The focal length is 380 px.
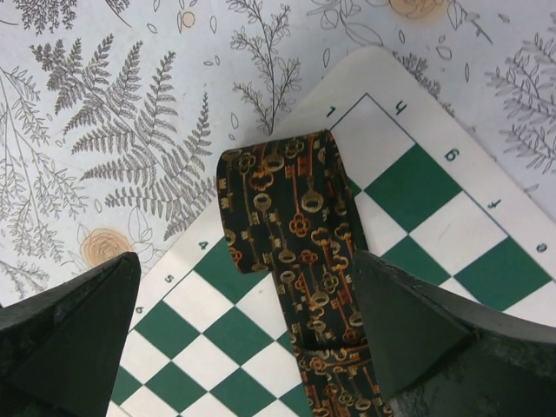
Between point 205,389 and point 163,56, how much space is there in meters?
0.23

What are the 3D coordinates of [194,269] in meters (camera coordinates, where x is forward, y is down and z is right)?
(0.244, 0.040, -0.056)

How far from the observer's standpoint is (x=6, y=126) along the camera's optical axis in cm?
22.9

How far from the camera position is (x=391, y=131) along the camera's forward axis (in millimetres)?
205

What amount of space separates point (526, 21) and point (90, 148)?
242 mm

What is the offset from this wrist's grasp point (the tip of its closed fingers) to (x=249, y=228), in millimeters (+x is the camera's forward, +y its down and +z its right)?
(33, -10, -1)

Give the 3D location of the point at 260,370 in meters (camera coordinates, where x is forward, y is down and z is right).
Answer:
(0.265, 0.115, -0.013)

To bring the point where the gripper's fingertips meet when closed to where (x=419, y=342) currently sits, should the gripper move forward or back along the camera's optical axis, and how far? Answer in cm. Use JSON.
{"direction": "back", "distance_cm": 5.5}

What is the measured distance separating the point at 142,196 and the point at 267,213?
101 millimetres

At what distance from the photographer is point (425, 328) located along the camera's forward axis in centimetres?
9.1

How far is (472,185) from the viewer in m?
0.21

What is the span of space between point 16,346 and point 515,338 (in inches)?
3.52

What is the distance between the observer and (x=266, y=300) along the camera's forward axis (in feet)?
0.81

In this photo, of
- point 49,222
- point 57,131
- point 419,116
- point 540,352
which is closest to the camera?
point 540,352

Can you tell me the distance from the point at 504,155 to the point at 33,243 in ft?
0.99

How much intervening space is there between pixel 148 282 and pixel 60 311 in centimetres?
17.6

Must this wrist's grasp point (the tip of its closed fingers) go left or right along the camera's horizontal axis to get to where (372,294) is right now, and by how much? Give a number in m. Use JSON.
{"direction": "right", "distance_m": 0.045}

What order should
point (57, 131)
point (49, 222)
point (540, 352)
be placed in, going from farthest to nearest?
point (49, 222) → point (57, 131) → point (540, 352)

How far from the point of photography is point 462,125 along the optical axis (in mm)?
202

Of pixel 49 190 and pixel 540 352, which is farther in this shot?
pixel 49 190

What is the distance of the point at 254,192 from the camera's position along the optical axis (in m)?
0.18

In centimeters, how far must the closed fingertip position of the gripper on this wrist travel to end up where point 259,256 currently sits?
4.0

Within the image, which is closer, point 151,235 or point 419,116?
point 419,116

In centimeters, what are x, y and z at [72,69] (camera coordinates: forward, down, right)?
(21.3, -8.3, -12.2)

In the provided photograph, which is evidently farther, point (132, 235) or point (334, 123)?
point (132, 235)

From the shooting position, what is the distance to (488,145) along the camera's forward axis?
0.20 metres

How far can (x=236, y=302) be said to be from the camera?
0.25 metres
